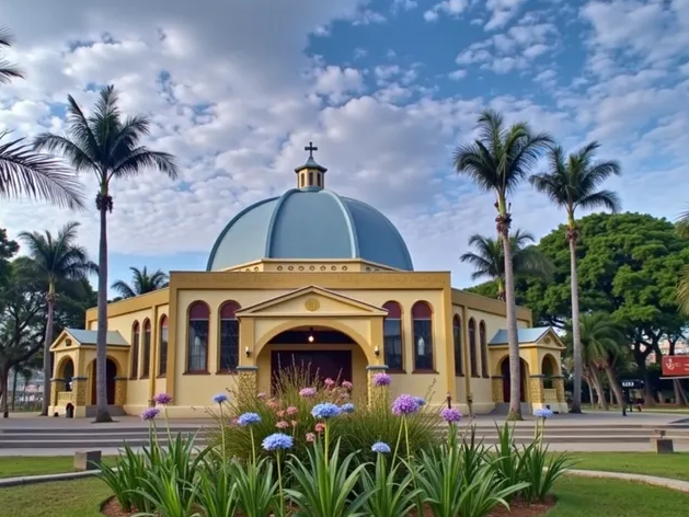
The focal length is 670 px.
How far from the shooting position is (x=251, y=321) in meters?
24.9

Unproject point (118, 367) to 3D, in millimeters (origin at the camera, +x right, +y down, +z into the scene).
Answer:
(-10019, 4838, 29505)

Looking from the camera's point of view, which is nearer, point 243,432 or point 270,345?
point 243,432

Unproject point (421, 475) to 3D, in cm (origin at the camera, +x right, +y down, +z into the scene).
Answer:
(84, 239, 746)

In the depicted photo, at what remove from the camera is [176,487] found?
23.5 feet

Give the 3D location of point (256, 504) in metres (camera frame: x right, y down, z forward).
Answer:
(-0.92, 2.58, 7.05)

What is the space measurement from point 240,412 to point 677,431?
16.8 metres

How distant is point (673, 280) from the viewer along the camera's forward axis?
1687 inches

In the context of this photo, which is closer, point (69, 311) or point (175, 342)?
point (175, 342)

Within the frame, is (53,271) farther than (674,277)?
No

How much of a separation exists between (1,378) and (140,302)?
863 inches

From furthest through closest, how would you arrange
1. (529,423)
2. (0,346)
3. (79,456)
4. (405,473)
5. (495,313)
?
(0,346) > (495,313) > (529,423) > (79,456) > (405,473)

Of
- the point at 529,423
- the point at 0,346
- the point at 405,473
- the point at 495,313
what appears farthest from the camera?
the point at 0,346

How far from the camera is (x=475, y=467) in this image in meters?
8.02

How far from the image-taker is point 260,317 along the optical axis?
24920 mm

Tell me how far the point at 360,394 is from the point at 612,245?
40319 millimetres

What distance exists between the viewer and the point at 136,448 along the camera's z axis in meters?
17.3

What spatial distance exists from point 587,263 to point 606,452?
32016mm

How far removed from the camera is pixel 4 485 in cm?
1028

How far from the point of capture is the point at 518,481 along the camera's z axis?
8505 mm

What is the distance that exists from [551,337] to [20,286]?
3072 centimetres

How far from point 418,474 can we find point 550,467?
2.28m

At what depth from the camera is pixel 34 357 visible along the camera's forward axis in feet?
164
